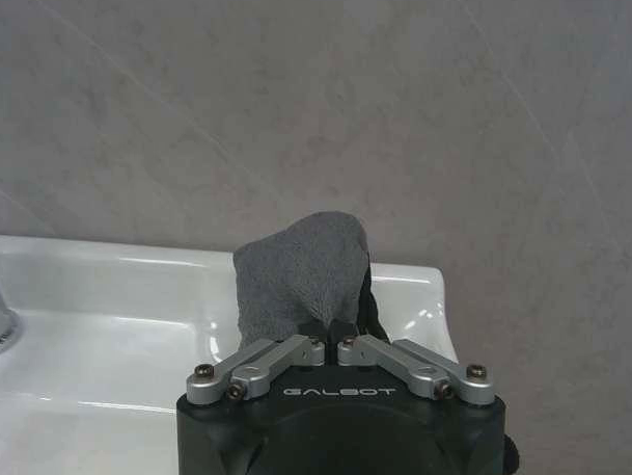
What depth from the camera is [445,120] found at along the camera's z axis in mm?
320

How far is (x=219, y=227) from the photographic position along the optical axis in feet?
1.203

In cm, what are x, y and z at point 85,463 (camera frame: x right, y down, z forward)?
(-18.0, 17.6, 30.7)

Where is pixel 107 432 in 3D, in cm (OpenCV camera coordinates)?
(-16.5, 15.5, 31.3)

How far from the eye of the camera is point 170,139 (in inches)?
12.71

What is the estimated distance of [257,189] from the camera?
34.9 cm

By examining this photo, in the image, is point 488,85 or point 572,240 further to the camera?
point 572,240

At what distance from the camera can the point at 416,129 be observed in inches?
12.74

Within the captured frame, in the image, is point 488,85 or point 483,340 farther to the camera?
point 483,340

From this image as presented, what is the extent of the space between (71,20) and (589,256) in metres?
0.482

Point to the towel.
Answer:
(305, 271)

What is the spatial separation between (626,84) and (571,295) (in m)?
0.209

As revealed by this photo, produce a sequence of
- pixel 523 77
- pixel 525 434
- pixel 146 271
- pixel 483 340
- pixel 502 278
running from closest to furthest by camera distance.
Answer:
1. pixel 523 77
2. pixel 146 271
3. pixel 502 278
4. pixel 483 340
5. pixel 525 434

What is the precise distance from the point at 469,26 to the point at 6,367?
0.450 metres

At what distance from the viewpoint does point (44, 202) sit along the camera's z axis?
0.350m

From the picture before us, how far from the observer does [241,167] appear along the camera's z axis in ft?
1.106

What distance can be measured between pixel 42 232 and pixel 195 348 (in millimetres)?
180

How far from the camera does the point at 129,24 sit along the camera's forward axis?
0.278m
